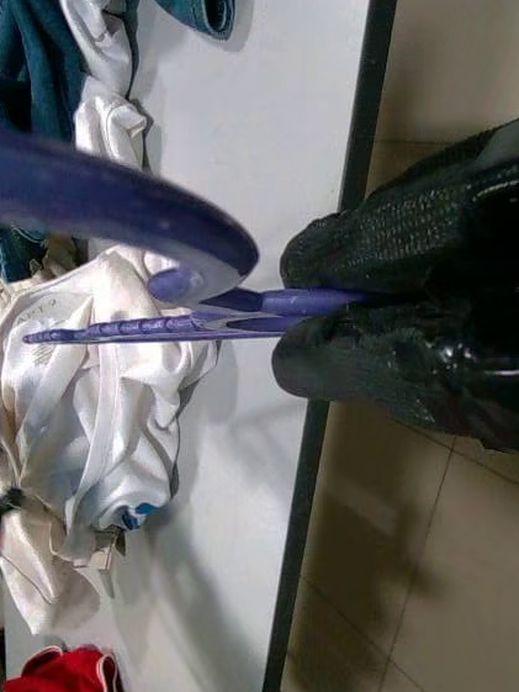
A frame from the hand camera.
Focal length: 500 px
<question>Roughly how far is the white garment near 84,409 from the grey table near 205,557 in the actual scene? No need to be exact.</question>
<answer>Straight line: 13 cm.</answer>
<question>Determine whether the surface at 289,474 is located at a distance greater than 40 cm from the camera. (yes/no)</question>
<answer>No</answer>
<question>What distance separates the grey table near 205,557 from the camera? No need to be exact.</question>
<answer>It's about 33 cm away.</answer>
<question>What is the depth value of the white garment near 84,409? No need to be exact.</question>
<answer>About 32 cm from the camera.</answer>
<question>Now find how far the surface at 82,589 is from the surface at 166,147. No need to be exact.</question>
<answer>Looks like 34 cm.</answer>
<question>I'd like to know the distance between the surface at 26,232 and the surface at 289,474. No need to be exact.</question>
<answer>I'd say 26 cm.</answer>
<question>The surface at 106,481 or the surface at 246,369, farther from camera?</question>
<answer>The surface at 106,481 is more distant.</answer>
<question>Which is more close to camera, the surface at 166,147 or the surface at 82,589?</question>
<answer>The surface at 166,147 is the nearer one.</answer>
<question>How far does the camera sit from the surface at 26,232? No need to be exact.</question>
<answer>The camera is 36 cm from the surface at 26,232.</answer>
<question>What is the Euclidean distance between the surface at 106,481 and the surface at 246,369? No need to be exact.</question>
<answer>Around 13 cm.</answer>
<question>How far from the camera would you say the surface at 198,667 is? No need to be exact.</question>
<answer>Looks like 35 cm.</answer>
